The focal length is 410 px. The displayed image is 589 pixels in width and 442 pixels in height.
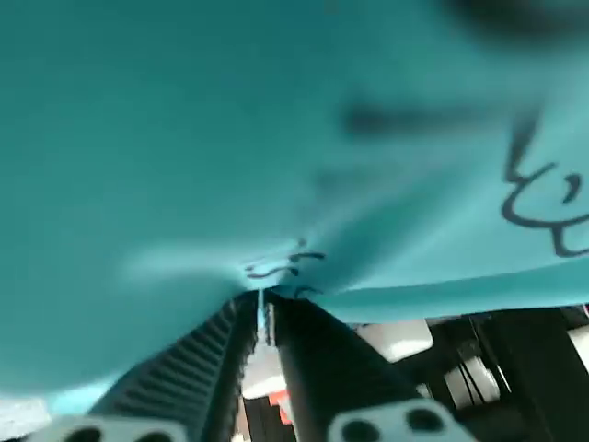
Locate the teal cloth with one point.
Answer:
(230, 166)

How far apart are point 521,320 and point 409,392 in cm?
19.6

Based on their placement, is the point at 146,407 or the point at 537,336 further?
the point at 537,336

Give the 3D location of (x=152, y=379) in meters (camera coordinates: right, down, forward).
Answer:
(-0.029, 0.033, 0.086)

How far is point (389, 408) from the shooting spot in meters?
0.076

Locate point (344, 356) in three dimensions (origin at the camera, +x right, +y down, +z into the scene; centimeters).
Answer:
(1.2, 3.0, 9.4)

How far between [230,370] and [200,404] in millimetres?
13

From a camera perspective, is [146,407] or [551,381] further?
[551,381]

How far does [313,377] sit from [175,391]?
0.029m

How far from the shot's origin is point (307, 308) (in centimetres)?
11.3

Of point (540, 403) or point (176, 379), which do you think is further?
point (540, 403)

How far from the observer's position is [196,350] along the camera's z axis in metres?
0.095

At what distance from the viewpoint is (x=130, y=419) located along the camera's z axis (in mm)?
75

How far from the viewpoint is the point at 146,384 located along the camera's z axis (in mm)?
85

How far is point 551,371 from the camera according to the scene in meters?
0.235

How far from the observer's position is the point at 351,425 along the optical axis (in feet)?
0.242

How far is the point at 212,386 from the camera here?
85 mm
